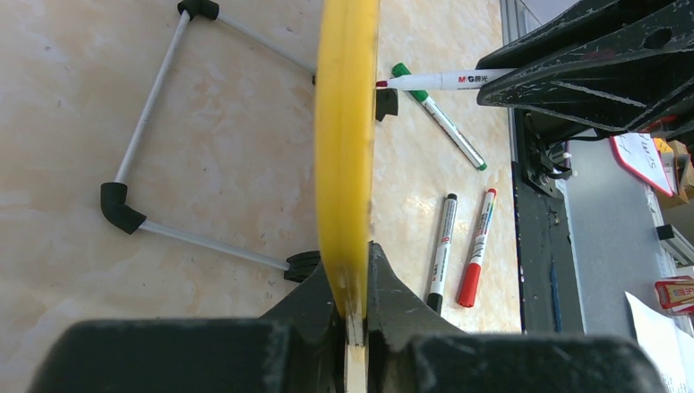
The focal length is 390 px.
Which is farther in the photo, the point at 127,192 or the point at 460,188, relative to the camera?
the point at 460,188

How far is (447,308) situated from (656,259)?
60.2cm

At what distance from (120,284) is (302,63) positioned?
0.19m

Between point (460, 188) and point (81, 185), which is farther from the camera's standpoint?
point (460, 188)

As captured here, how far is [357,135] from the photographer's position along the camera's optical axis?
0.06m

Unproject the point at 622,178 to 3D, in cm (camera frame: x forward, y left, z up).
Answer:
(69.8, -51.0, 3.3)

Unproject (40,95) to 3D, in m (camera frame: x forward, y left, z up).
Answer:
(0.181, 0.142, 0.047)

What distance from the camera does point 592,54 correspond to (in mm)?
168

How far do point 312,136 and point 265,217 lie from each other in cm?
7.3

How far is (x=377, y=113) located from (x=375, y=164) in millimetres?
44

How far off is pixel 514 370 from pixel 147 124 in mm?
216

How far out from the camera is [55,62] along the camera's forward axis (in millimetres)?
189

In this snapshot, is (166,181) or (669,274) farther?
(669,274)

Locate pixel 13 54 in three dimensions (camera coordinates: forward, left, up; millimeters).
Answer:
(180, 153, 65)

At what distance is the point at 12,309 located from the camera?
0.15 meters

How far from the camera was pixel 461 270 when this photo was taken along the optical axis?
1.094ft

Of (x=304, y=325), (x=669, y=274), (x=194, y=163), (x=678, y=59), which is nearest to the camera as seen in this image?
(x=304, y=325)

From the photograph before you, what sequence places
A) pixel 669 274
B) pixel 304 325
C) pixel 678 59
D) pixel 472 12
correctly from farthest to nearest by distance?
1. pixel 669 274
2. pixel 472 12
3. pixel 678 59
4. pixel 304 325

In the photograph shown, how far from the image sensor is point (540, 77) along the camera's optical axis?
0.612ft

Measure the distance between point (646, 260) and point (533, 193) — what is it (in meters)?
0.35

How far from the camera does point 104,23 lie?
0.689 ft

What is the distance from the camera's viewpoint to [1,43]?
17.9cm

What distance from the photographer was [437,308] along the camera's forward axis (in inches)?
3.55
